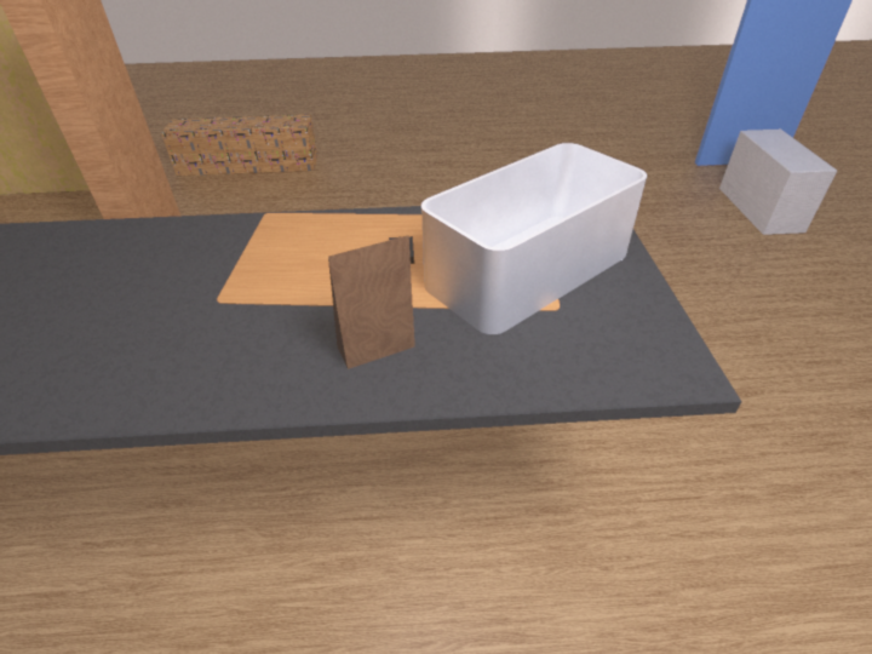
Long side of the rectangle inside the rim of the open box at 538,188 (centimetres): 35
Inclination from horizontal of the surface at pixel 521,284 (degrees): 90
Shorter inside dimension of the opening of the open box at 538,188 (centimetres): 17
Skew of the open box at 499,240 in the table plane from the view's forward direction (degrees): 51
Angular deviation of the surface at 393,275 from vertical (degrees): 0
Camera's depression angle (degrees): 42
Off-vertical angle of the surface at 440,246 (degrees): 0
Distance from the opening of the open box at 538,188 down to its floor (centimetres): 15
